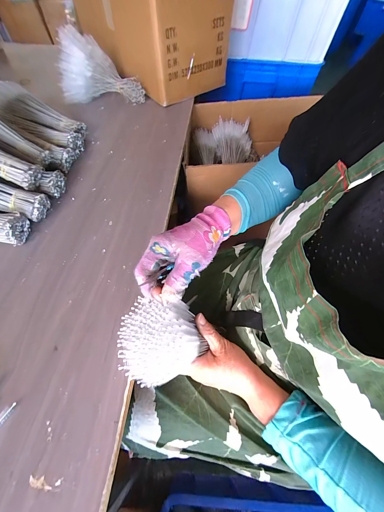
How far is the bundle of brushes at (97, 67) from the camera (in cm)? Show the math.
Endpoints: (60, 86), (142, 86)
Real size ≈ 22.4 cm
Size in pixels = 142 - 60 = 82 px
Focal length ≈ 230 px
Depth = focal length · real size / size in pixels = 230 · 22.4 / 82 = 62.8 cm
